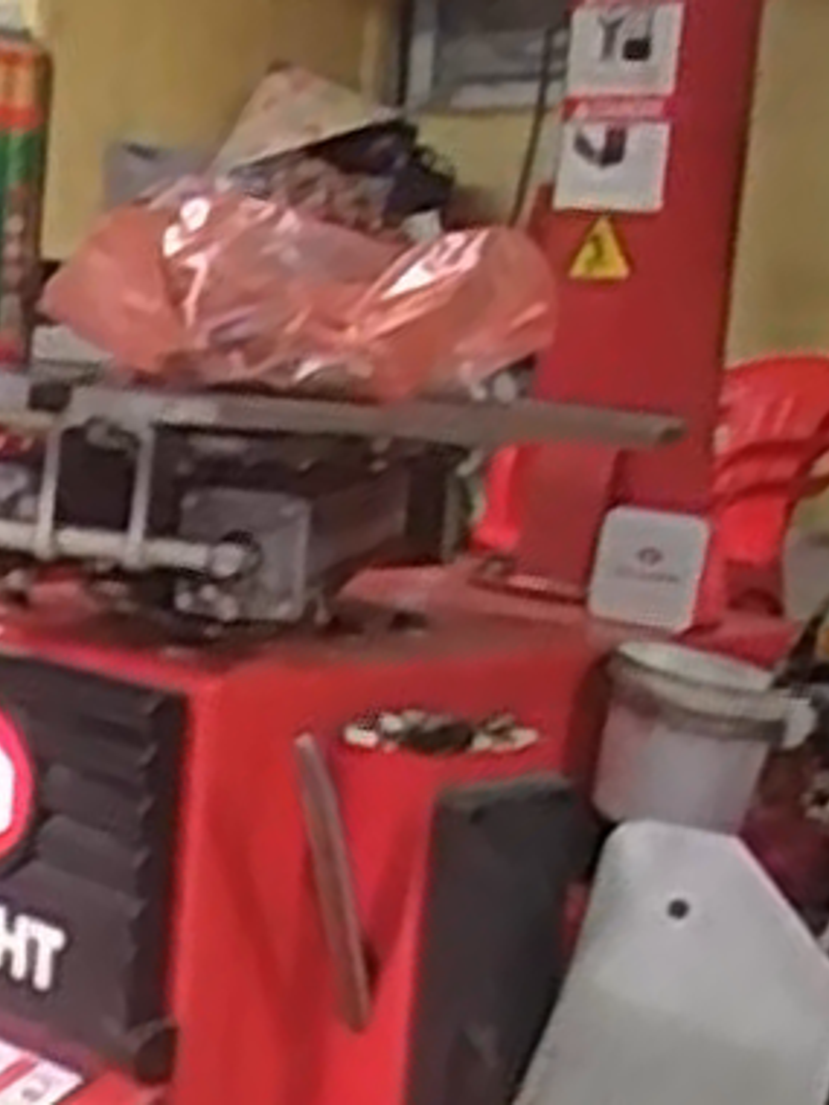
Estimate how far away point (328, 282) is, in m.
1.169
